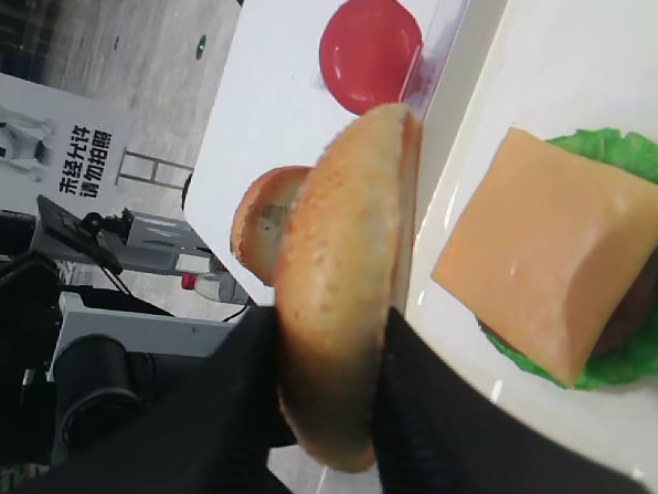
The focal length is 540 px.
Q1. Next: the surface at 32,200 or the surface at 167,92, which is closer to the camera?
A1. The surface at 32,200

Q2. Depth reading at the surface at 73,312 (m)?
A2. About 0.89 m

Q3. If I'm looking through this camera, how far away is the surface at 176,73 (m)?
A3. About 3.70 m

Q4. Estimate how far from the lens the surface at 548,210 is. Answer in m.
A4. About 0.23 m

